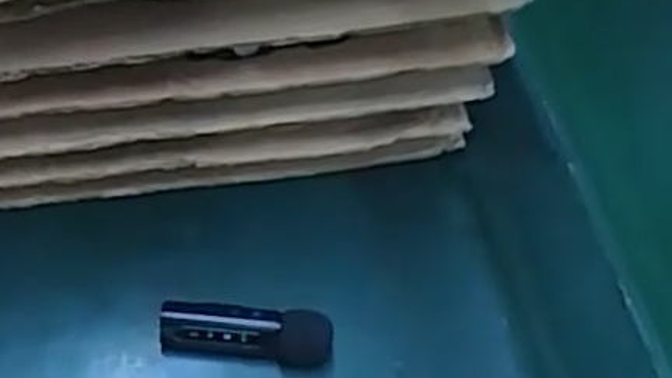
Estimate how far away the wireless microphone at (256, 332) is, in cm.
34.8
